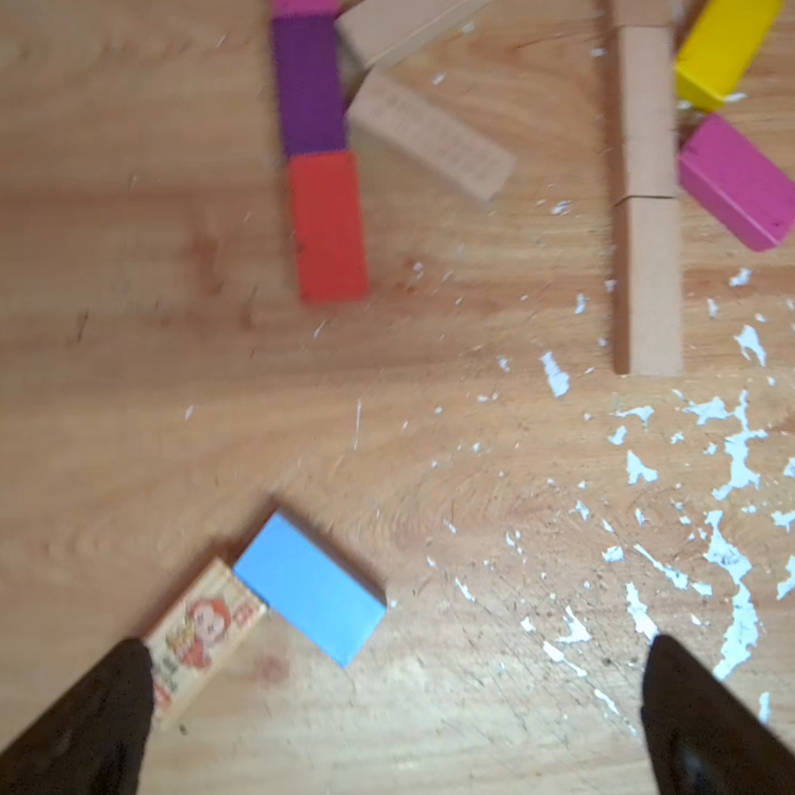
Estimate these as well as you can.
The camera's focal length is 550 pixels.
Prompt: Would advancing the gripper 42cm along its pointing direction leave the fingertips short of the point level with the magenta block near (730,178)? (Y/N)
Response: N

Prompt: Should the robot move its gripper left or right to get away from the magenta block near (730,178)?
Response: left

